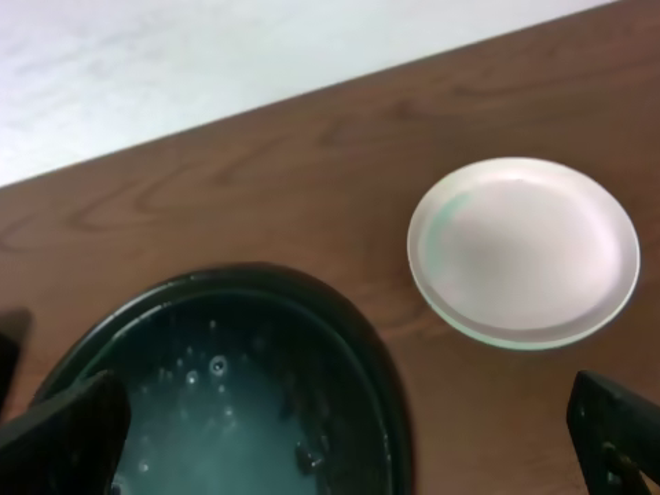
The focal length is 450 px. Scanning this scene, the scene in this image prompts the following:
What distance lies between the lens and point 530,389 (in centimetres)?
34.1

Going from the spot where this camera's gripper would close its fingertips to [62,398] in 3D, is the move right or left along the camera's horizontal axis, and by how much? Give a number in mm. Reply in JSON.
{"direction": "left", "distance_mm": 49}

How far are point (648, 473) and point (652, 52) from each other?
1.826 ft

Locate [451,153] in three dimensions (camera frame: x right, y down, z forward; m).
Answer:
(0.129, -0.100, 0.468)

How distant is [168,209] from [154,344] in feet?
0.554

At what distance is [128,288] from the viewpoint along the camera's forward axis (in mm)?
489

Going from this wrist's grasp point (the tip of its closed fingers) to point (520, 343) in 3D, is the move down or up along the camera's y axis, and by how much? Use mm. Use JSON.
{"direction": "down", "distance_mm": 40}

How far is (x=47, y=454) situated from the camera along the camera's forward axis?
0.239 feet

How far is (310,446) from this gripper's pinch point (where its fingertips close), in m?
0.291

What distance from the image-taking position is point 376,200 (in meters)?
0.464

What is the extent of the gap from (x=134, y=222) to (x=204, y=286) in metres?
0.156

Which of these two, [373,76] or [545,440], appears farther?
[373,76]

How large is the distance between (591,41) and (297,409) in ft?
1.670

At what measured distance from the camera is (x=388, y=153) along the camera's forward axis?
0.490 m

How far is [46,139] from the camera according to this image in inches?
22.44

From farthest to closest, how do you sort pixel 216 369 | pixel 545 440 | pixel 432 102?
pixel 432 102 > pixel 216 369 > pixel 545 440

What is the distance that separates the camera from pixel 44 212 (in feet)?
1.915

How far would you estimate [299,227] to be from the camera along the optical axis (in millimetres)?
472

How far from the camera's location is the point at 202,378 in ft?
1.338

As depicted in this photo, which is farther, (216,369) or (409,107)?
(409,107)

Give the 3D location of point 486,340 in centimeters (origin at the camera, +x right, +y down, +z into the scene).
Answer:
(12.4, 7.4, 35.0)

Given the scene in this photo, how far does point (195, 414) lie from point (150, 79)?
37.6cm

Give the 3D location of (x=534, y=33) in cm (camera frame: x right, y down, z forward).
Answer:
(24.6, -25.7, 52.6)

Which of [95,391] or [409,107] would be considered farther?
[409,107]

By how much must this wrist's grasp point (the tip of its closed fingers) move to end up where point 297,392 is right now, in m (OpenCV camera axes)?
(-0.029, 0.089, 0.285)

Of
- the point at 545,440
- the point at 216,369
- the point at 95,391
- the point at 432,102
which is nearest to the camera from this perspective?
the point at 95,391

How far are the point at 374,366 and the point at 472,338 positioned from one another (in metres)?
0.085
